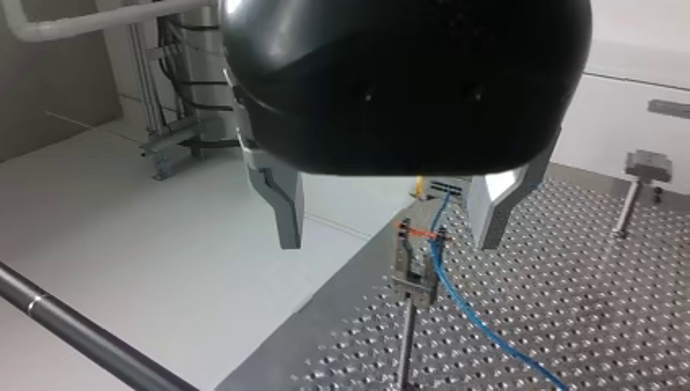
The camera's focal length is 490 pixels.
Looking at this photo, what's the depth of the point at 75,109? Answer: 2390 millimeters.
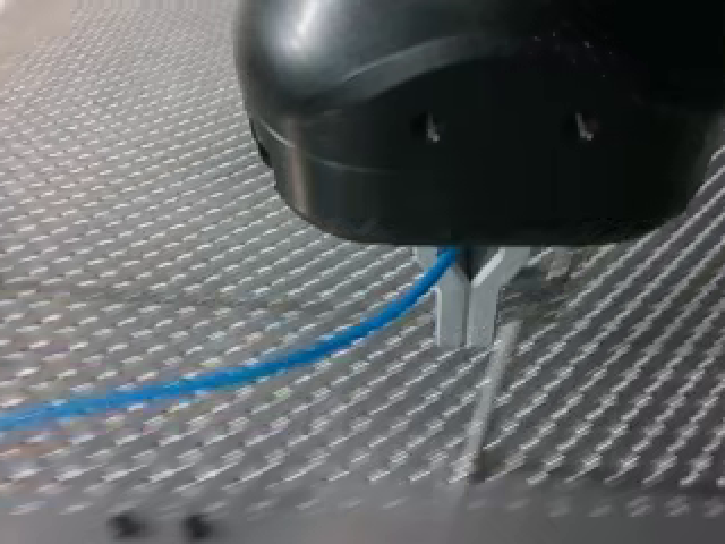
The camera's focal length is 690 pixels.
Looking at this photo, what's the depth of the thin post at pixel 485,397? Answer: 310 millimeters.
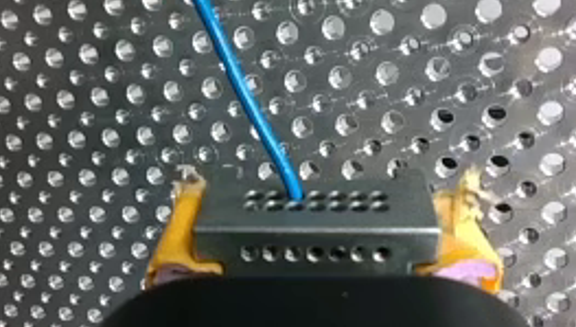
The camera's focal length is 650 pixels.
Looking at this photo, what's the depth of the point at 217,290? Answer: 88 millimeters.
